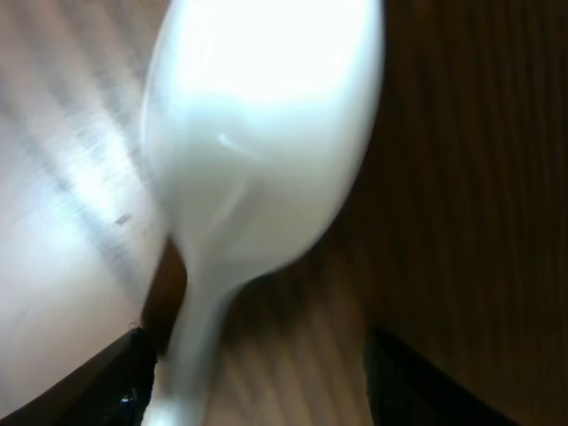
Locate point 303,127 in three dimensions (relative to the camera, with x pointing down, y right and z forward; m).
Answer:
(-0.016, 0.003, 0.072)

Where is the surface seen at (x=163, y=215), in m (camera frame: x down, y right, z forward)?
(0.001, -0.026, 0.080)

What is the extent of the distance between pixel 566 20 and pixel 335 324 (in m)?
0.07

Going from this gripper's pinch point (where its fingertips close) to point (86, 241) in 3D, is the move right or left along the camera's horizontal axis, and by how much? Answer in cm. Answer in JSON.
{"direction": "left", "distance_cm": 3.5}

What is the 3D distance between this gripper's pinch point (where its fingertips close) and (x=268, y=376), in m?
0.01

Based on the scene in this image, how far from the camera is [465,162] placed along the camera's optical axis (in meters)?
0.08

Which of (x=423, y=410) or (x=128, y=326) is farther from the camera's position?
(x=128, y=326)

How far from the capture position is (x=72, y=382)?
6.2 centimetres

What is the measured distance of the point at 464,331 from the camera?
0.10 m

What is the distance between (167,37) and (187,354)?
7.3 centimetres

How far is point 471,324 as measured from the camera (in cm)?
9.7

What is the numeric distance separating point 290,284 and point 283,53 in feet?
0.16

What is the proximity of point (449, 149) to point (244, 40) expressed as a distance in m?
0.04

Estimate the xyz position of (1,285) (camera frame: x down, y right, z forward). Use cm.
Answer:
(1.7, -6.6, 8.5)

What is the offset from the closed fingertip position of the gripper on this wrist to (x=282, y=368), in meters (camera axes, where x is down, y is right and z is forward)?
(0.007, 0.008, 0.005)

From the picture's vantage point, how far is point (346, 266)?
0.288ft

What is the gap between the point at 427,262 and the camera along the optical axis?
0.09m

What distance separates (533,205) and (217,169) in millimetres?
66

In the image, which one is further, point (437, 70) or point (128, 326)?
point (128, 326)

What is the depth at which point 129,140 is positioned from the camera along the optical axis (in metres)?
0.07

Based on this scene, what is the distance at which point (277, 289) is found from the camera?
8.9cm

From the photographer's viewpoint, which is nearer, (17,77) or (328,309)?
(17,77)

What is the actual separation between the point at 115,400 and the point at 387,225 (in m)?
0.07

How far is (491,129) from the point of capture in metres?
0.08

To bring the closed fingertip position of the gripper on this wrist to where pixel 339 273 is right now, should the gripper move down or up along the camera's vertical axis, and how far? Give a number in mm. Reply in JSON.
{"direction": "up", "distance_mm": 20}
